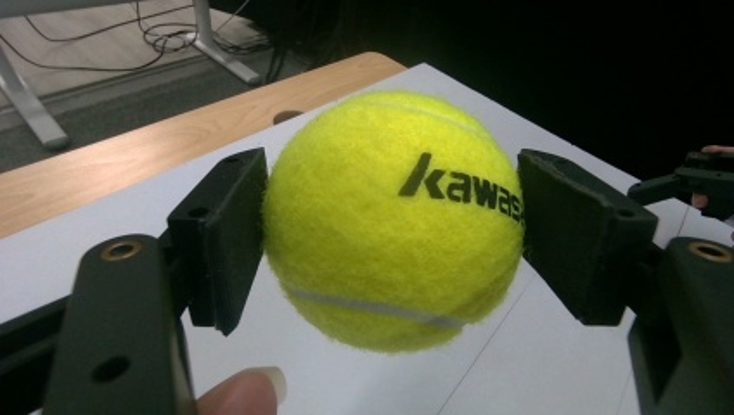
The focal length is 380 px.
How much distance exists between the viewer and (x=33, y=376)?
6.2 cm

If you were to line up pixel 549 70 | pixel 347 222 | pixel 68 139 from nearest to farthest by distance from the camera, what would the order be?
pixel 347 222, pixel 549 70, pixel 68 139

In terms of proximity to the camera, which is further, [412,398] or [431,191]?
[412,398]

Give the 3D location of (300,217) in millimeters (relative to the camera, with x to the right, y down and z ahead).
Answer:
(-12, 2, 69)

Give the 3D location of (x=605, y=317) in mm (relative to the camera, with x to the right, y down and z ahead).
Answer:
(51, 24, 80)

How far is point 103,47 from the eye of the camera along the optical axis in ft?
5.804

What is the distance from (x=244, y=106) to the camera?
47.3 cm

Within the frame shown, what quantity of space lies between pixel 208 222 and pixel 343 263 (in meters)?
0.026

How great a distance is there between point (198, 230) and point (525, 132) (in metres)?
0.504

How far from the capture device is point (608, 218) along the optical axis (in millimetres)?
72

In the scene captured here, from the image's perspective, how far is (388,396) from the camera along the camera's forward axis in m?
0.238

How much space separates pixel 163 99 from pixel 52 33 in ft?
2.542

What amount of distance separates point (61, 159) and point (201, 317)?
39.2 centimetres

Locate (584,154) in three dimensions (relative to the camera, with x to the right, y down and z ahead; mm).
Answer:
(281, -68, 483)

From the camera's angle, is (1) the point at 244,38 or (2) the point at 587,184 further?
(1) the point at 244,38

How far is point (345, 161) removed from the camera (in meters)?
0.068

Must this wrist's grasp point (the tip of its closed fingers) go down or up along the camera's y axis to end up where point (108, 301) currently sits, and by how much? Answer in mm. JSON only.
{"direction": "down", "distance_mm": 19}

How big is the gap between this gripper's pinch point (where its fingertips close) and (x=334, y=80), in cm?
48.6

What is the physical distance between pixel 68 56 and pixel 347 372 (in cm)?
210.2

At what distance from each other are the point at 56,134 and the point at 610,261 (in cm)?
163.8

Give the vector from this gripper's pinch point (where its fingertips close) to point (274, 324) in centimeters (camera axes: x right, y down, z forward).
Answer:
(-6.8, 8.5, 15.1)

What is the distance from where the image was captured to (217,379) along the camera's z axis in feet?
0.748

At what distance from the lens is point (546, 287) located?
1.059 feet

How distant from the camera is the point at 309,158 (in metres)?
0.071

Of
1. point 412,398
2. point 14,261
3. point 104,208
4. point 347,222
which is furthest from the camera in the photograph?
point 104,208

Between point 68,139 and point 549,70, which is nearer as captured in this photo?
point 549,70

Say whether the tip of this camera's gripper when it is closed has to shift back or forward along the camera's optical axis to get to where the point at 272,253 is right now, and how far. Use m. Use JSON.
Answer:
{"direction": "back", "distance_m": 0.028}
